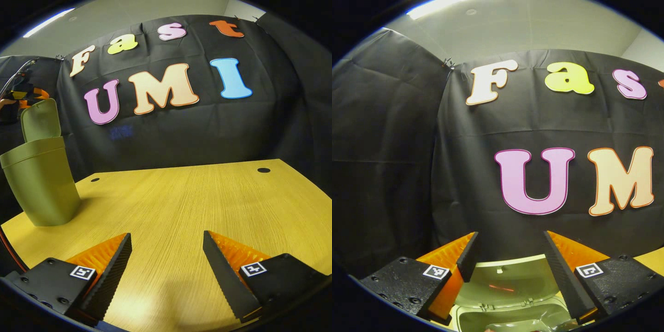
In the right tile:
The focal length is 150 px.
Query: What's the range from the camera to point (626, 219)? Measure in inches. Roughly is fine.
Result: 15 inches or so.
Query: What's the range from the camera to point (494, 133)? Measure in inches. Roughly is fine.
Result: 23 inches or so.
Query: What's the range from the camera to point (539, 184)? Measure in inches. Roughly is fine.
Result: 20 inches or so.
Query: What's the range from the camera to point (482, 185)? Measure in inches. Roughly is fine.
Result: 23 inches or so.
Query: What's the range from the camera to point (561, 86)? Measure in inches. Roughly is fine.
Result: 19 inches or so.
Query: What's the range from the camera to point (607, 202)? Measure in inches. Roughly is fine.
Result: 16 inches or so.
